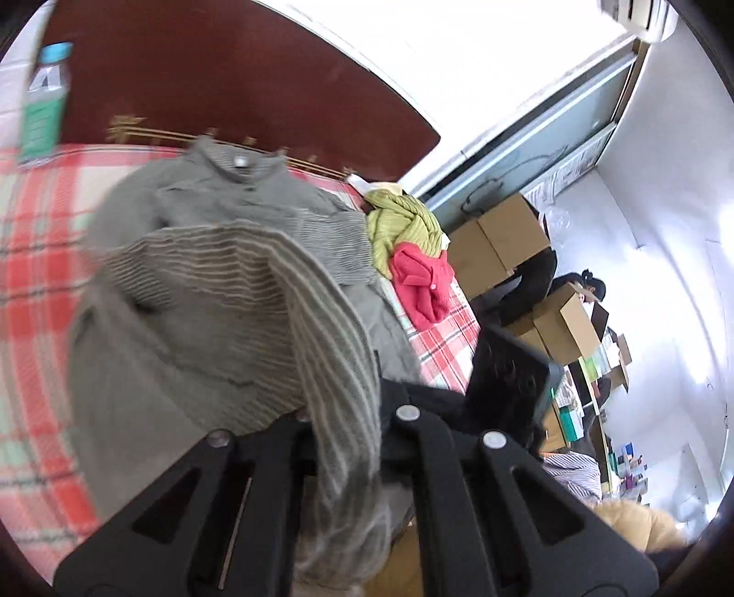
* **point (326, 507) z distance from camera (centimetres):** 6
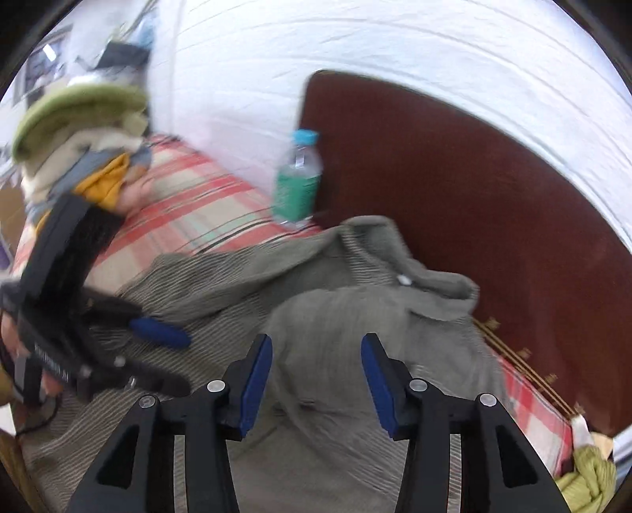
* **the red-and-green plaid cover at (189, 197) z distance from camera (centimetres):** 41
